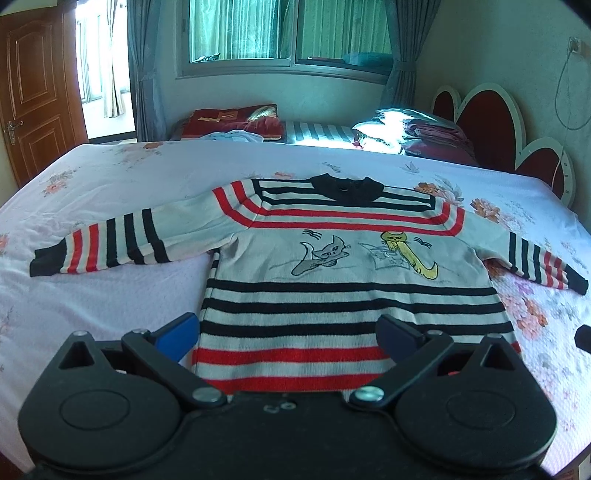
Tell me how far into the scene the small striped sweater at (347, 266) sits, measured from the camera. I need it in centimeters. Answer in a sentence.
=> Relative to the camera, the small striped sweater at (347, 266) sits at a depth of 39.5 centimeters.
Determine the distance from the red pillow at (236, 120) to the bed at (110, 177). I need it in centimeters. Answer in a sentence.
=> distance from the red pillow at (236, 120) to the bed at (110, 177) is roughly 127.5 centimeters
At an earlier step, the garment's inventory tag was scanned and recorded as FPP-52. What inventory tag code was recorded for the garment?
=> FPP-52
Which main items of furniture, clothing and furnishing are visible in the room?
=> A bed, a sweater, pillows, a headboard, curtains, a window and a wooden door are visible.
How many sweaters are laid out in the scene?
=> There is one sweater laid out.
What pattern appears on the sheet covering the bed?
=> The sheet has a floral pattern on a pale background.
Camera-to-bed at (110, 177) range in centimeters? Answer in a sentence.
=> Measured from the camera, the bed at (110, 177) is 56.3 centimeters away.
